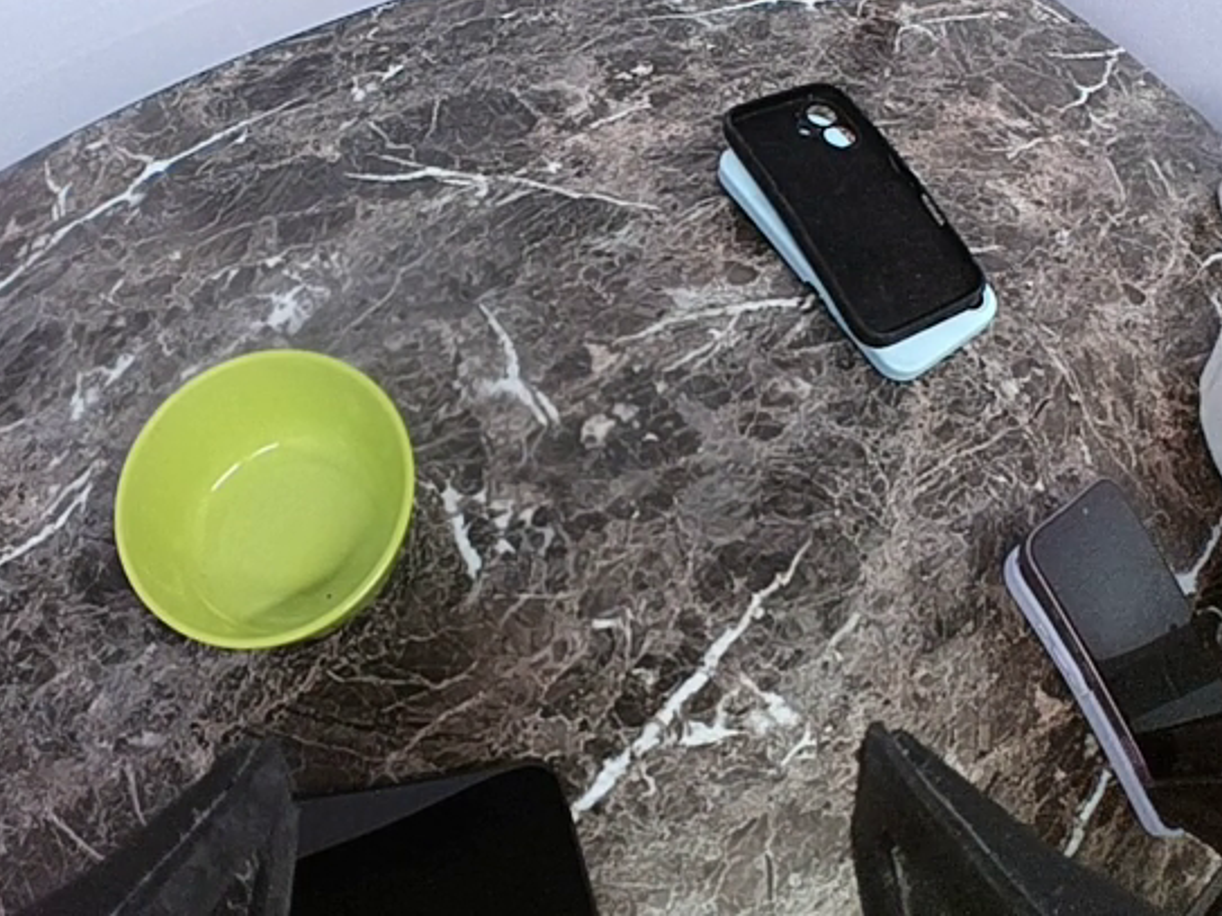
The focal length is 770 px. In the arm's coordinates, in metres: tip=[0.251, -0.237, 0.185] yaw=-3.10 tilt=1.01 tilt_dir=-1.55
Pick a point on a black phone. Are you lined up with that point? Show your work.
Black phone: at (899, 273)
Spot straight below the gripper: (560, 818)
Error right in the picture ≈ 0.160 m
Error up in the picture ≈ 0.219 m
Picture right, in the arm's axes = (cos(yaw), sin(yaw)) = (cos(-3.10), sin(-3.10)) = (-0.999, -0.042)
Picture up, in the arm's axes = (-sin(yaw), cos(yaw)) = (0.042, -0.999)
Move = error right · picture right + error up · picture up = 0.160 · (-0.999, -0.042) + 0.219 · (0.042, -0.999) = (-0.151, -0.226) m
New position = tip + move = (0.251, -0.237) + (-0.151, -0.226) = (0.100, -0.463) m
Distance to move = √((-0.151)² + (-0.226)²) = 0.272 m
Lined up (within 0.02 m)? 0.272 ≥ 0.02, so no
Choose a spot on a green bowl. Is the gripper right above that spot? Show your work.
Green bowl: at (268, 478)
Spot straight below the gripper: (560, 818)
Error right in the picture ≈ -0.114 m
Error up in the picture ≈ 0.125 m
Picture right, in the arm's axes = (cos(yaw), sin(yaw)) = (cos(-3.10), sin(-3.10)) = (-0.999, -0.042)
Picture up, in the arm's axes = (-sin(yaw), cos(yaw)) = (0.042, -0.999)
Move = error right · picture right + error up · picture up = -0.114 · (-0.999, -0.042) + 0.125 · (0.042, -0.999) = (0.119, -0.120) m
New position = tip + move = (0.251, -0.237) + (0.119, -0.120) = (0.370, -0.357) m
Distance to move = √(0.119² + (-0.120)²) = 0.169 m
Lined up (within 0.02 m)? 0.169 ≥ 0.02, so no
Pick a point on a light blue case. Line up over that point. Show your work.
Light blue case: at (928, 347)
Spot straight below the gripper: (560, 818)
Error right in the picture ≈ 0.170 m
Error up in the picture ≈ 0.184 m
Picture right, in the arm's axes = (cos(yaw), sin(yaw)) = (cos(-3.10), sin(-3.10)) = (-0.999, -0.042)
Picture up, in the arm's axes = (-sin(yaw), cos(yaw)) = (0.042, -0.999)
Move = error right · picture right + error up · picture up = 0.170 · (-0.999, -0.042) + 0.184 · (0.042, -0.999) = (-0.162, -0.191) m
New position = tip + move = (0.251, -0.237) + (-0.162, -0.191) = (0.089, -0.428) m
Distance to move = √((-0.162)² + (-0.191)²) = 0.250 m
Lined up before moving (within 0.02 m)? 0.250 ≥ 0.02, so no
